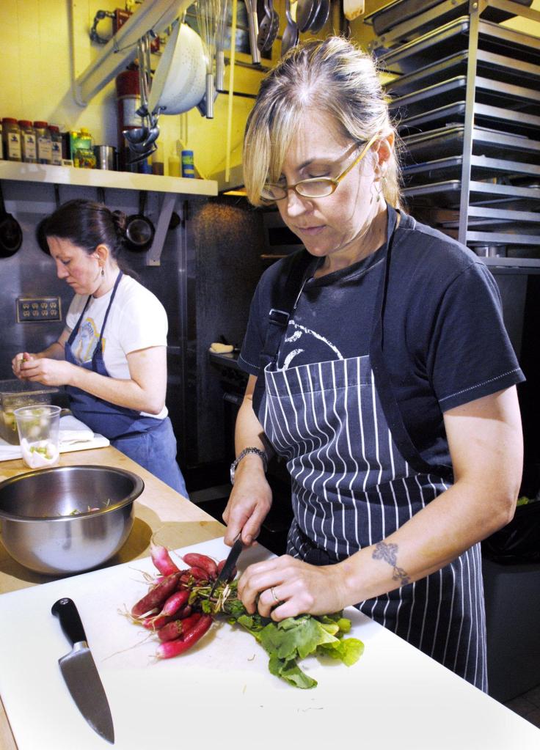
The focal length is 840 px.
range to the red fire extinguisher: 245 cm
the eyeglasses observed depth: 98 cm
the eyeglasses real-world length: 15 cm
